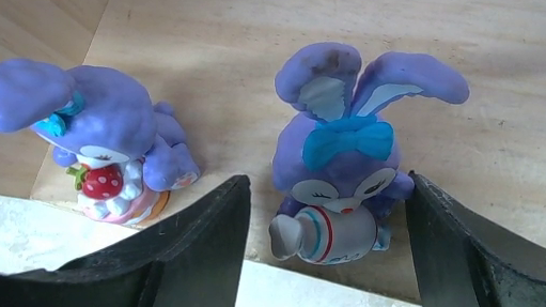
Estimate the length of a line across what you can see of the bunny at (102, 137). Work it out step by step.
Real size ≈ 6.0 cm
Endpoints: (10, 59), (166, 191)
Size in the image = sqrt((166 - 10)^2 + (191 - 59)^2) = 204 px
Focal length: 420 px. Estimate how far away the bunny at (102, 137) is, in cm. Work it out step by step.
Distance = focal length * real size / size in the image = 420 * 6.0 / 204 = 12.4 cm
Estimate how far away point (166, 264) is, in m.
0.073
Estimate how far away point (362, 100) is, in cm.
11.2
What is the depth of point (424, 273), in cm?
12.5
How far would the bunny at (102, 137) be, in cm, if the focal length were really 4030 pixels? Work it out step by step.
Distance = focal length * real size / size in the image = 4030 * 6.0 / 204 = 118.5 cm
